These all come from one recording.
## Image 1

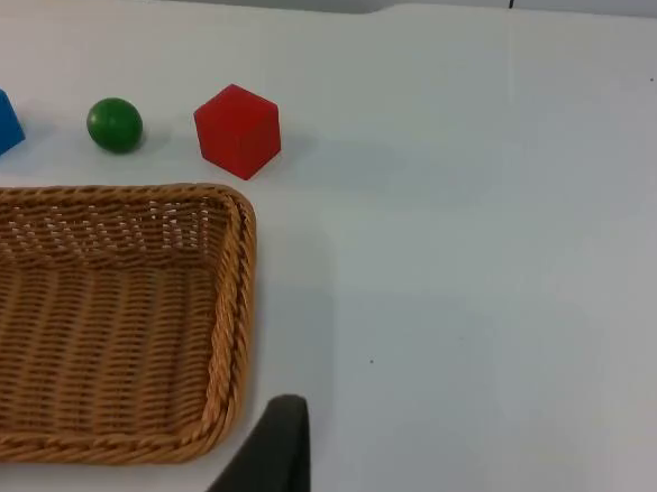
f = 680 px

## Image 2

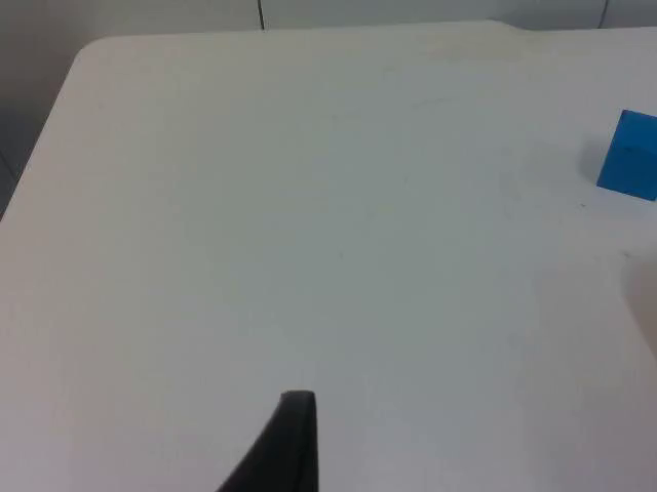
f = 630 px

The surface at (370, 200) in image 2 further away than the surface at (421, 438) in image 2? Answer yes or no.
Yes.
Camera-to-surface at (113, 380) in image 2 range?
44.5 cm.
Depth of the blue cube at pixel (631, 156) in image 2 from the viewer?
52.6 cm.
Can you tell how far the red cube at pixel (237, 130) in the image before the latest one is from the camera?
52.5 cm.
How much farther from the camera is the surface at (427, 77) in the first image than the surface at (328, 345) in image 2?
18.9 cm.
